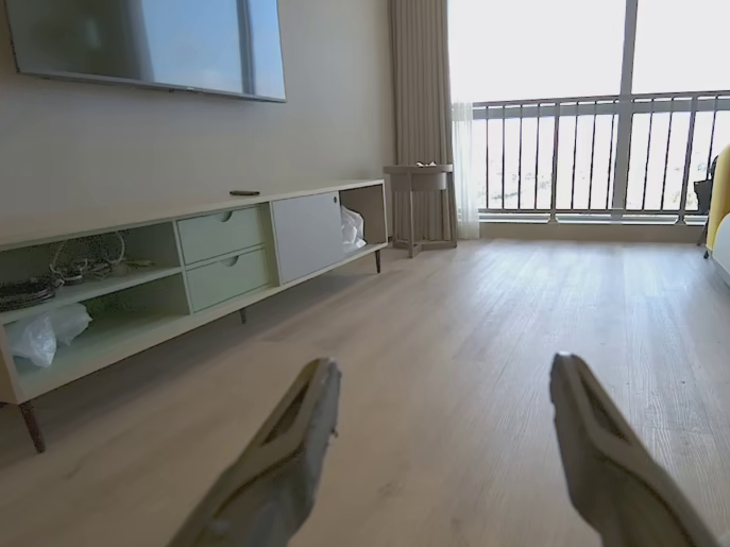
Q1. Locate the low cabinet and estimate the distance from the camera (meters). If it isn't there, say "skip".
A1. (x=186, y=265), 1.63 m

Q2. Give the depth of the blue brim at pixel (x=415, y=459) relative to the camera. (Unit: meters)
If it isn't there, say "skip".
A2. skip

